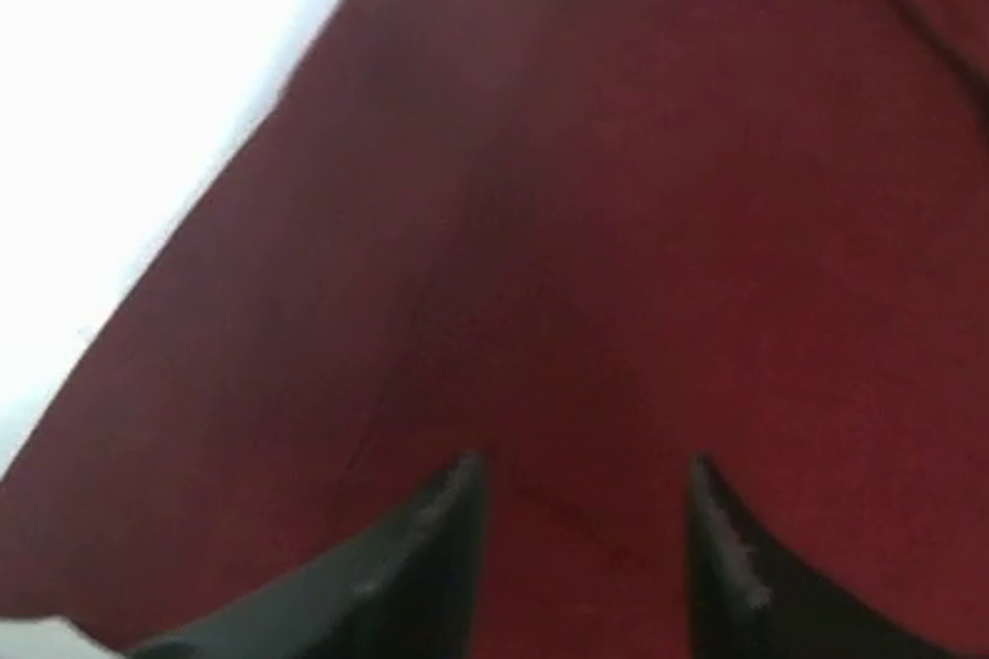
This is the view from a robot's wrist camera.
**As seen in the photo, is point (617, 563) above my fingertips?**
no

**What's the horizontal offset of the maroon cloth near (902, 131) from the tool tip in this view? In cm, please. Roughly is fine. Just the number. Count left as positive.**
-7

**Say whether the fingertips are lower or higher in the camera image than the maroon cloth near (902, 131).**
lower

